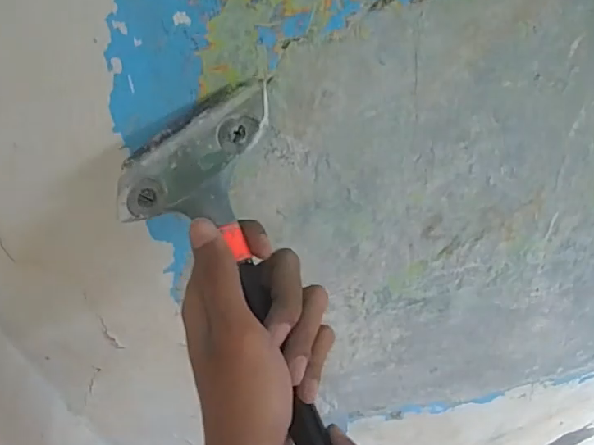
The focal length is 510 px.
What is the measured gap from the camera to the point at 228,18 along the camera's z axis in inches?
9.78

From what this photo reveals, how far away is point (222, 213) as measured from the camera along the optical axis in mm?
263

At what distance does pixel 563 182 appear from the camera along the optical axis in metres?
0.371

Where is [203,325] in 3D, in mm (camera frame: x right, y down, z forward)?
(-45, 50, 237)

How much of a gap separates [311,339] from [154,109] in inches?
6.10

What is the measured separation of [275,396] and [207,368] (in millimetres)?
36

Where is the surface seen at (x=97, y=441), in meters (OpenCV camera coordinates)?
(-0.259, 0.280, 0.575)

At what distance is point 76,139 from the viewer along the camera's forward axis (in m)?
0.277

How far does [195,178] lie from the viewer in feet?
0.860

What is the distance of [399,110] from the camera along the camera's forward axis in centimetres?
30.7

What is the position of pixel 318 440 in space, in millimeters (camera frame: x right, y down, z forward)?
(13, 113, 248)

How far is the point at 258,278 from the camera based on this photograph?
0.877 ft

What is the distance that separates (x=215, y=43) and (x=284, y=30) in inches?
1.45

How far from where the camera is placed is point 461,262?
1.398ft

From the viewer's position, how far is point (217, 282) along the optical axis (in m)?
0.238
